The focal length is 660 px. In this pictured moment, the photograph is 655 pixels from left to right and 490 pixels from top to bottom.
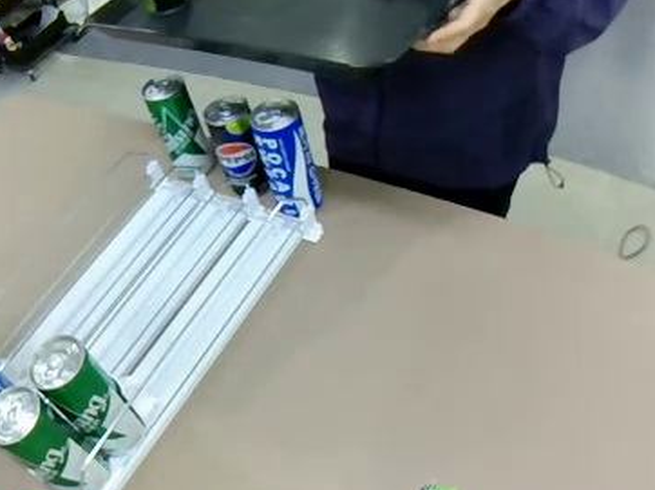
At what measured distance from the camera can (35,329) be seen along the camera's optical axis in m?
0.682

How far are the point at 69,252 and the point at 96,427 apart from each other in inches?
12.15

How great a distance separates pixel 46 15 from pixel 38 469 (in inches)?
116.84

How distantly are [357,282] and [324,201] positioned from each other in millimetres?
120

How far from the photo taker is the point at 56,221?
2.629 ft

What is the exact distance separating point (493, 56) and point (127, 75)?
2266 mm

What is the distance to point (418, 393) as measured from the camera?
571 millimetres

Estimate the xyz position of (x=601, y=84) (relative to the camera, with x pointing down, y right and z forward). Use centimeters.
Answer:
(-59.1, 100.3, 220.7)

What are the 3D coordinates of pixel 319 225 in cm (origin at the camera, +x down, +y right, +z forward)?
(-2.2, -0.9, 71.7)

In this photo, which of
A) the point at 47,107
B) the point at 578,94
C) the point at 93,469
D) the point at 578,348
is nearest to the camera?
the point at 93,469

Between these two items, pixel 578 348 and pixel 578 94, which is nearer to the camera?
pixel 578 348

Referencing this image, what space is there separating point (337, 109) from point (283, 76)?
1.697 meters

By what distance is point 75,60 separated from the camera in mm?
2836

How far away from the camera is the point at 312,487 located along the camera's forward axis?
52.9cm

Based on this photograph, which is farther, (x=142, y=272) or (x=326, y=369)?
(x=142, y=272)

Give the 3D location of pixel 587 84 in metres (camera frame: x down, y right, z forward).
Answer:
(-0.589, 0.948, 2.217)

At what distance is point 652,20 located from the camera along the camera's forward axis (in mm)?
2434

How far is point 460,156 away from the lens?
79.7 centimetres

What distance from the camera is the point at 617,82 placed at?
7.216 feet

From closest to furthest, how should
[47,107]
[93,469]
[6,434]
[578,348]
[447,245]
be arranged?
[6,434], [93,469], [578,348], [447,245], [47,107]

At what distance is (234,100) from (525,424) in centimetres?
44.5

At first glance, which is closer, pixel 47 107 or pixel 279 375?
pixel 279 375

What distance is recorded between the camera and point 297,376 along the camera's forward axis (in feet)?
1.971
